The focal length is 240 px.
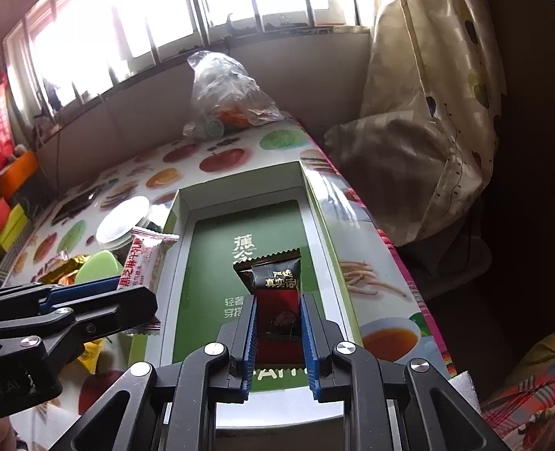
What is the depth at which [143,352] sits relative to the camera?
0.454 feet

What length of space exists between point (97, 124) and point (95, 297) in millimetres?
713

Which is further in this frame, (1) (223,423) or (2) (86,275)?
(2) (86,275)

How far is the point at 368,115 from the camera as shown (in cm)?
56.9

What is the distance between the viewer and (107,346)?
0.168 metres

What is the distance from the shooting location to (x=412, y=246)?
489 mm

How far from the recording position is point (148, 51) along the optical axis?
0.469 metres

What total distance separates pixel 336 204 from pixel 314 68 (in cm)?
49.3

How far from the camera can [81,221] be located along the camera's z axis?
1.216ft

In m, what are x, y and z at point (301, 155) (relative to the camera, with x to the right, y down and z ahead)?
(0.035, -0.104, 0.352)

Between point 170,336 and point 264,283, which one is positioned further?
point 170,336

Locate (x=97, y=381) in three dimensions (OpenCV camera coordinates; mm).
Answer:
(-163, 137, 140)

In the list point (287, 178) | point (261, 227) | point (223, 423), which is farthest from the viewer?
point (287, 178)

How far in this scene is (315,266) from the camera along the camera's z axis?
19.5 cm

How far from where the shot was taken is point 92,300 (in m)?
0.077

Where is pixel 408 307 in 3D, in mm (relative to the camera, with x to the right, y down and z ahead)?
(96, 59, 153)

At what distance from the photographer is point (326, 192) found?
27.3 centimetres

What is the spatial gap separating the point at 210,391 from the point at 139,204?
214 millimetres

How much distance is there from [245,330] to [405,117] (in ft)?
1.805

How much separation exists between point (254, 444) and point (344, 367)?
0.092m

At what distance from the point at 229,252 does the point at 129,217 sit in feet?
0.348

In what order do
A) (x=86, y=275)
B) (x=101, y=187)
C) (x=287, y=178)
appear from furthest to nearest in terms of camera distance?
(x=101, y=187) > (x=287, y=178) > (x=86, y=275)

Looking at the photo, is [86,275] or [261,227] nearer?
[86,275]
